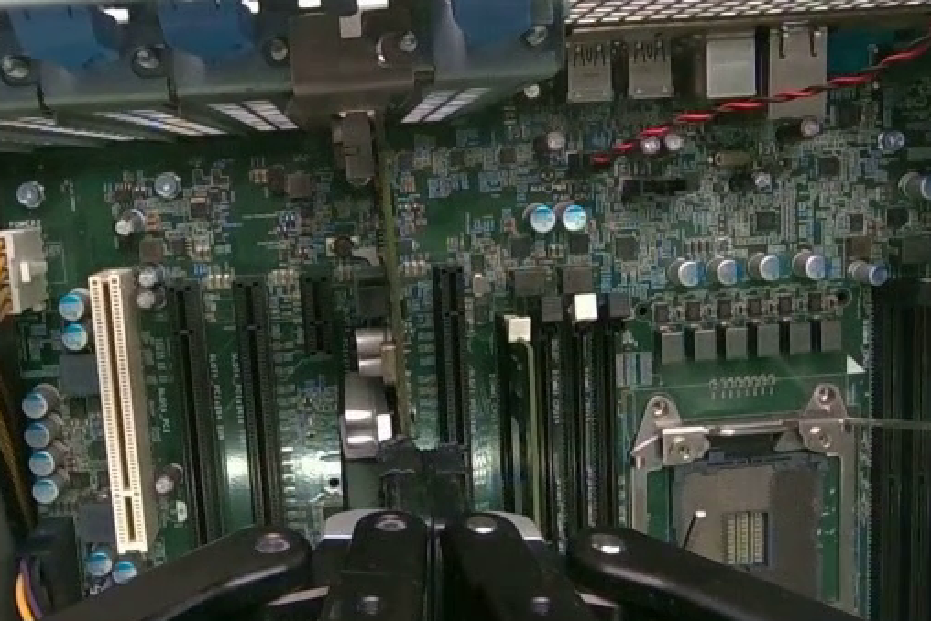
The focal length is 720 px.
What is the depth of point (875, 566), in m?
0.242
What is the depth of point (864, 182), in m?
0.231
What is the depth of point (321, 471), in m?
0.232
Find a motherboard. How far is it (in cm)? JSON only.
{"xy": [486, 308], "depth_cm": 22.9}
